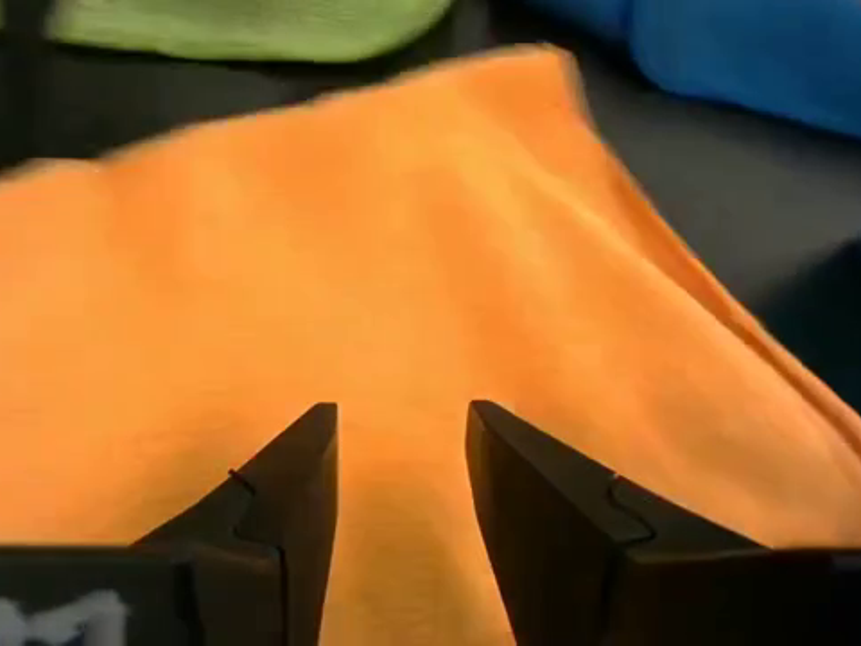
Q1. For the orange towel at <388, 250> to reach the cloth at <806, 61>, which depth direction relative to the camera is needed: farther or closer?
A1. farther

Q2. To get the cloth at <806, 61> over to the orange towel at <388, 250>, would it have to go right or left in the image?
A2. left

Q3. Using the orange towel at <388, 250> as the origin, is the cloth at <806, 61> up or down along the image's vertical axis?
A3. up

